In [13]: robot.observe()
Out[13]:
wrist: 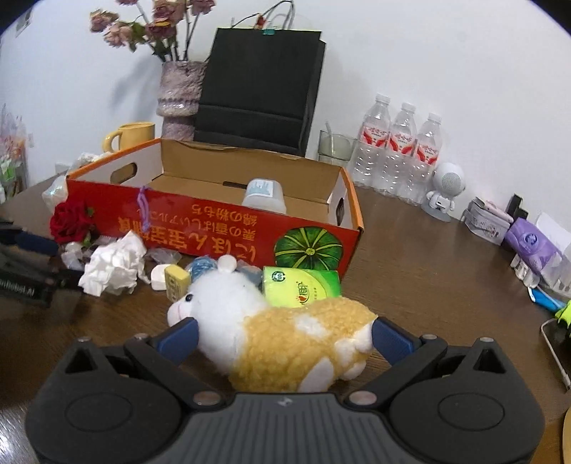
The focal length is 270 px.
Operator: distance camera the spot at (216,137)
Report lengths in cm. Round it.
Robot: 55 centimeters
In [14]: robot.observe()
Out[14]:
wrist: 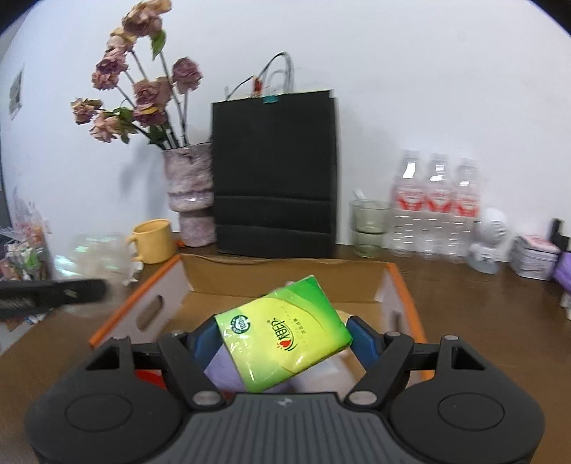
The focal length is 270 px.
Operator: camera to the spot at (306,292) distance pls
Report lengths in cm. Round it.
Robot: 14 centimeters
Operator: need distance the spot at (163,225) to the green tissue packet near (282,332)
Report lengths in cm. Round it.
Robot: 56 centimeters
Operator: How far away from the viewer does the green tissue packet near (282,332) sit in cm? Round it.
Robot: 13 centimeters
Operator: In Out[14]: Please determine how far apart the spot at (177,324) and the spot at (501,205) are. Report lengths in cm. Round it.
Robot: 69 centimeters
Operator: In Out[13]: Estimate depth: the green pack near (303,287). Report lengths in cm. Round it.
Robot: 21 centimeters
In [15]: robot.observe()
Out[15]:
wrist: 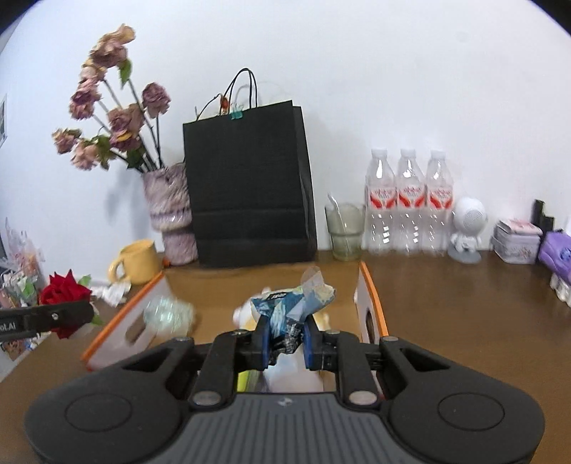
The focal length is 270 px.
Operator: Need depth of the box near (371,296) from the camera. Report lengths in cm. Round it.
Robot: 30 centimeters
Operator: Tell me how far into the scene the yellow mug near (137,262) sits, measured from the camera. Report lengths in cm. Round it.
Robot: 54 centimeters
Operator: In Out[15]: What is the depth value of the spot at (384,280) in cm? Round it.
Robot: 46 centimeters
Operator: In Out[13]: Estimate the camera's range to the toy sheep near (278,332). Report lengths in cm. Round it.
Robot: 12 centimeters
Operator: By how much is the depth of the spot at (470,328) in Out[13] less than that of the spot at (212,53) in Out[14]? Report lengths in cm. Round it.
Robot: 25 centimeters
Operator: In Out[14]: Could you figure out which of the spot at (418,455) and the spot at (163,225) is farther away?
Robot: the spot at (163,225)
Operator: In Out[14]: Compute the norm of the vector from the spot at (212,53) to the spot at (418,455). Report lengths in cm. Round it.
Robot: 74 centimeters
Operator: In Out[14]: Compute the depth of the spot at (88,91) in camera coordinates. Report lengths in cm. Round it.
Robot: 62 centimeters
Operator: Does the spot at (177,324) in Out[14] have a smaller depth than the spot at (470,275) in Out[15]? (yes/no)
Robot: yes
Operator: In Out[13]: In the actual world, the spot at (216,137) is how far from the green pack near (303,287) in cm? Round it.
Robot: 48 centimeters
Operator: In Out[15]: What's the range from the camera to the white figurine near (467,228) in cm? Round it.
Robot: 46 centimeters
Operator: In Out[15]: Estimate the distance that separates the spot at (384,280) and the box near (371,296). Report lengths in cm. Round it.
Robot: 18 centimeters
